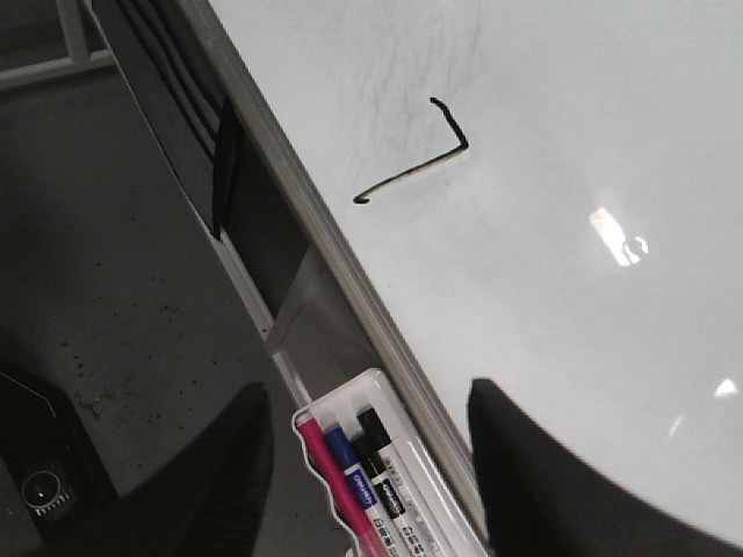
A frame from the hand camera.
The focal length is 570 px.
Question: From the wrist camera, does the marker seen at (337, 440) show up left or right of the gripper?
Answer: left

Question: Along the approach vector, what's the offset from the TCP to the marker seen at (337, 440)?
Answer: 10.6 in

